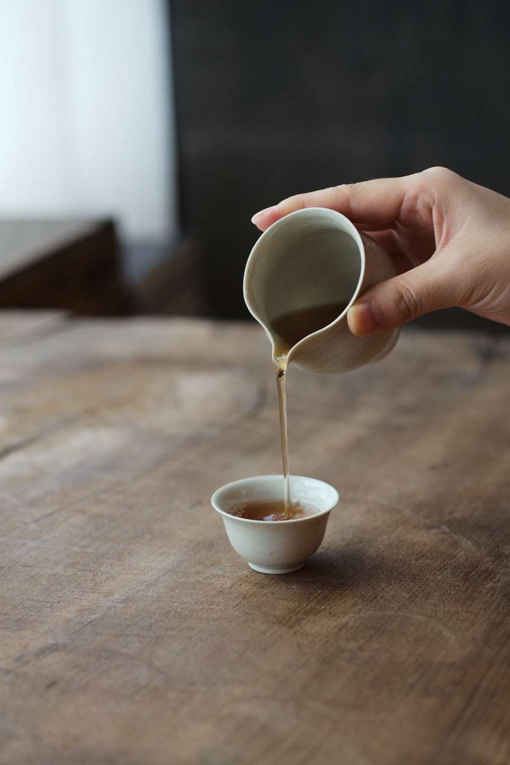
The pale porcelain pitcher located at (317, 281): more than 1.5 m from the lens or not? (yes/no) No
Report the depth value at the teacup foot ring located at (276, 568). Roughly 0.631 m
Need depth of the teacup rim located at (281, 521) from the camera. Roughly 0.613 m
